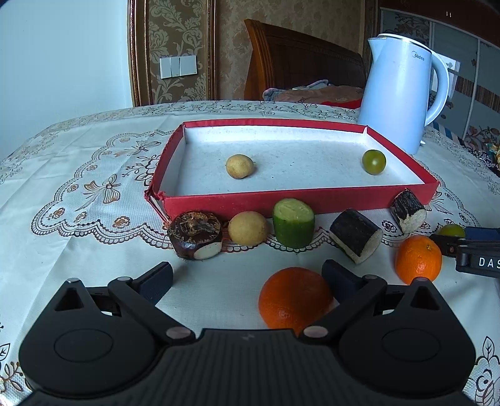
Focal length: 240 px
So the gripper opens to 0.063 m. Is the small tan round fruit seen at [238, 165] too wide for it? Answer yes or no. Answer: No
Considering only horizontal position, should the patterned cloth seen at [75, 213] be moved right or left to be centred in the frame? Answer: Right
Would getting the red-walled tray seen at [315, 158] to the patterned cloth seen at [75, 213] involve moving it closer to the camera or farther from the camera? Answer: Closer
right or left: to end up in the horizontal centre of the frame, which way does the green grape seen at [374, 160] move? Answer: Left
Picture the camera frozen in place: which way must the pale blue kettle move to reach the horizontal centre of the image? Answer: Left
Horizontally in the photo, is the path from the pale blue kettle to the red-walled tray seen at [315, 158] to the right or to the left? Answer: Left
